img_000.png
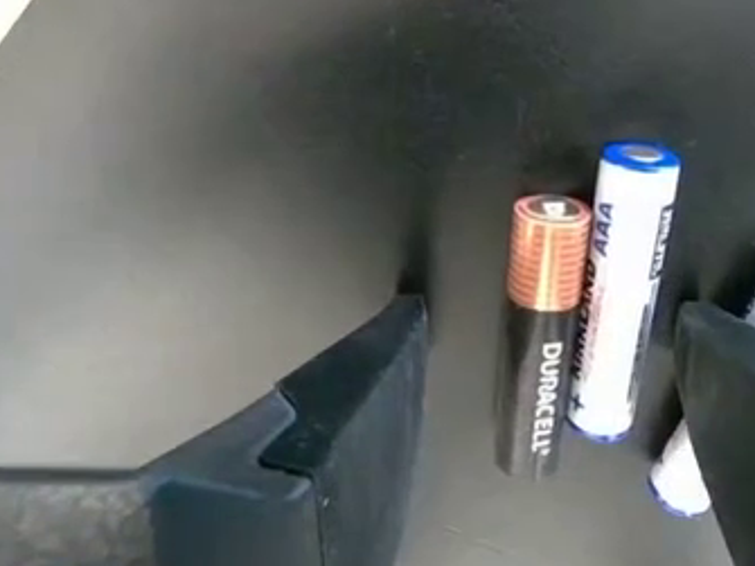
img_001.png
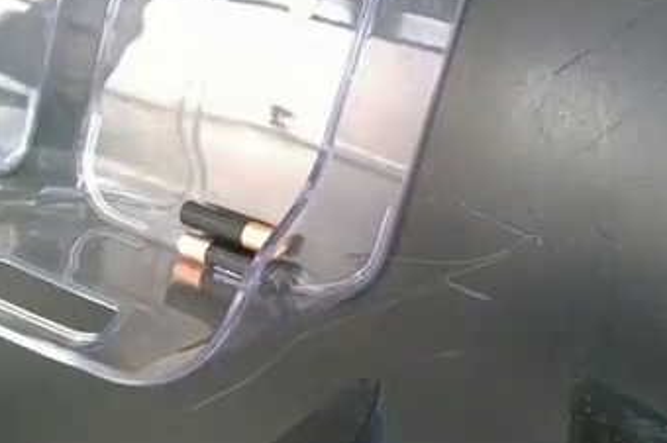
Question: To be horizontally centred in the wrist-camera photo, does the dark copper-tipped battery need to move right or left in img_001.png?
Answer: right

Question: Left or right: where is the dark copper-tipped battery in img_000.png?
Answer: right

